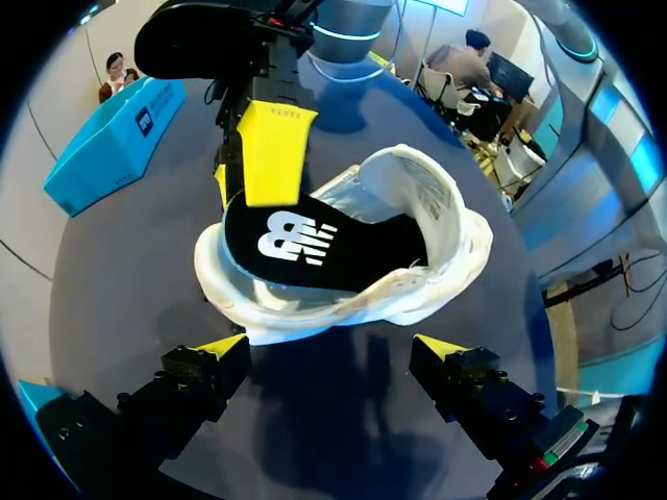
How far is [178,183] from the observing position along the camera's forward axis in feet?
0.894

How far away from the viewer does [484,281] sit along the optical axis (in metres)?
0.236

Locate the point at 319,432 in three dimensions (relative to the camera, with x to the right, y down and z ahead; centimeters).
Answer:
(-1.2, 17.1, 16.1)

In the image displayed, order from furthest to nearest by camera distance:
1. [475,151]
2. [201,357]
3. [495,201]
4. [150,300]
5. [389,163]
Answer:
[475,151] → [495,201] → [150,300] → [389,163] → [201,357]

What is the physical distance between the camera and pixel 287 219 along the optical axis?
0.107 m

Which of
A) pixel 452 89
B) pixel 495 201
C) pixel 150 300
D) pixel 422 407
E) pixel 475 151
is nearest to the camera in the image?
pixel 422 407

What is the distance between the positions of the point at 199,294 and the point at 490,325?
34.6 cm

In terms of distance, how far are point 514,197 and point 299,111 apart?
47.88 inches

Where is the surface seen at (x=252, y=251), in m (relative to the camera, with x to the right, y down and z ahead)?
(-0.036, -0.002, 0.096)

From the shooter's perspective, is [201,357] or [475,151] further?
[475,151]

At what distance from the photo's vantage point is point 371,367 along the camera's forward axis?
19.3cm

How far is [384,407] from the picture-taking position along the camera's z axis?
6.89 inches

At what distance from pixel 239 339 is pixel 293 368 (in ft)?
0.400

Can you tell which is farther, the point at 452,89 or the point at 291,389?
the point at 452,89

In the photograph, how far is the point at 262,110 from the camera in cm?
6.8

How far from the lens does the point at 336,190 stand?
153 mm

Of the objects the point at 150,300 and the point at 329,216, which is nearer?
the point at 329,216

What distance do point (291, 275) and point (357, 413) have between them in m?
0.162

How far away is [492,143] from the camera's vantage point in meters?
1.705

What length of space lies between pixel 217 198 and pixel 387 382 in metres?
0.301

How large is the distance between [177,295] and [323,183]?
0.754 feet

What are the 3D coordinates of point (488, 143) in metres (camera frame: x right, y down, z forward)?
(1.683, -1.205, 1.696)

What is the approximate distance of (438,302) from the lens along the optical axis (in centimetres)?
18.6
